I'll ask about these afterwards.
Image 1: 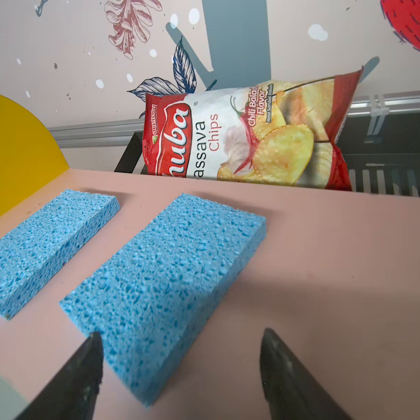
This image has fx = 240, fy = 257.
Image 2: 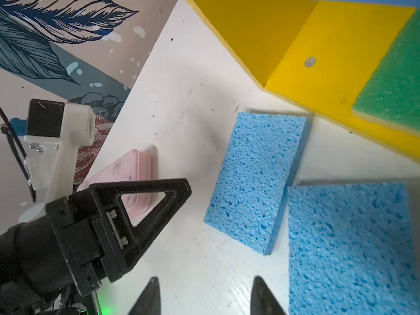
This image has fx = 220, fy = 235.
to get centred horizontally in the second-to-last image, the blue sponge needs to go right.
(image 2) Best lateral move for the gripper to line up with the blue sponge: right.
